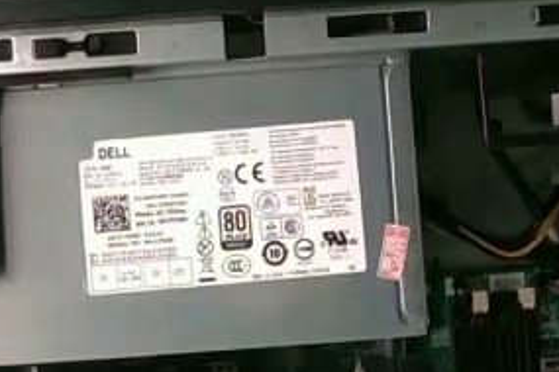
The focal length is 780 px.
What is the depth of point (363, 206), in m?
0.216
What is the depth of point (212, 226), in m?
0.215
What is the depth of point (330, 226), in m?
0.216
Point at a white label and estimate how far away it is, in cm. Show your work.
Position in the image: (224, 206)
Edge pixels: (83, 220), (359, 196)
Span in pixels = sqrt((359 - 83)**2 + (220 - 196)**2) = 277 px
True span ~ 7.7 cm
Depth = focal length * true span / span in pixels = 780 * 7.7 / 277 = 21.7 cm
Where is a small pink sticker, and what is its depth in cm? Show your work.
Position in the image: (395, 245)
Edge pixels: (389, 278), (398, 225)
Span in pixels = sqrt((398 - 389)**2 + (278 - 225)**2) = 54 px
True span ~ 1.5 cm
Depth = focal length * true span / span in pixels = 780 * 1.5 / 54 = 21.7 cm
